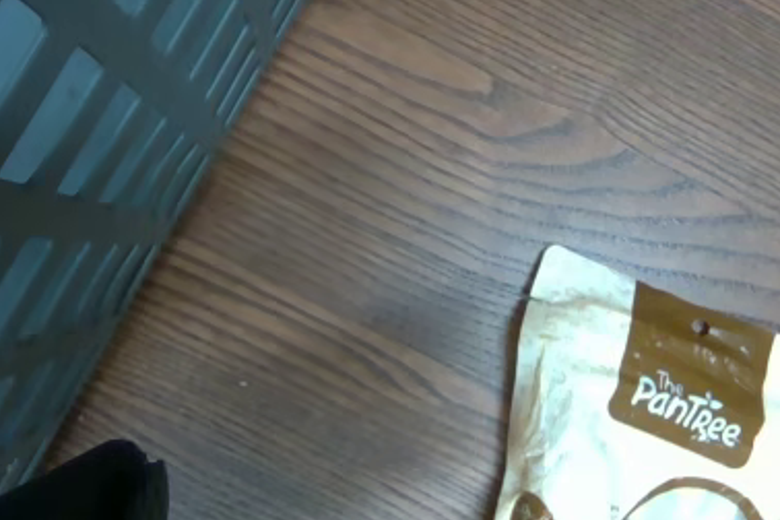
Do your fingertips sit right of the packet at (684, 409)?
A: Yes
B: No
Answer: B
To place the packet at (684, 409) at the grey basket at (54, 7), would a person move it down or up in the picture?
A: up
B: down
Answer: A
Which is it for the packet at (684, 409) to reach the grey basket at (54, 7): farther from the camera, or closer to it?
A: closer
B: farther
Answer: A
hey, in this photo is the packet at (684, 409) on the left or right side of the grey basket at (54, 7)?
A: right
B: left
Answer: A
